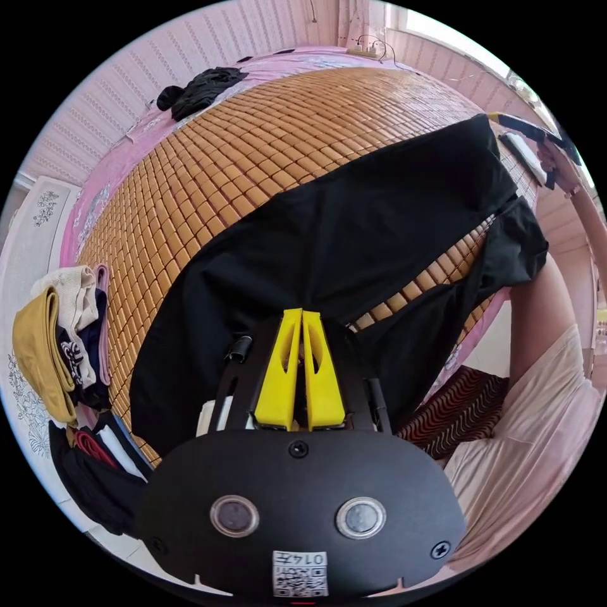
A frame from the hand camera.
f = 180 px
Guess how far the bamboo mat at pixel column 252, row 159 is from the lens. Estimated at 0.233 m.
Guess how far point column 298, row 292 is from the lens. Estimated at 0.205 m.
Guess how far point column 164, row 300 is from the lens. Estimated at 0.223 m.
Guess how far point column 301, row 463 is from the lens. Estimated at 0.042 m.
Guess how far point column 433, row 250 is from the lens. Estimated at 0.199 m.
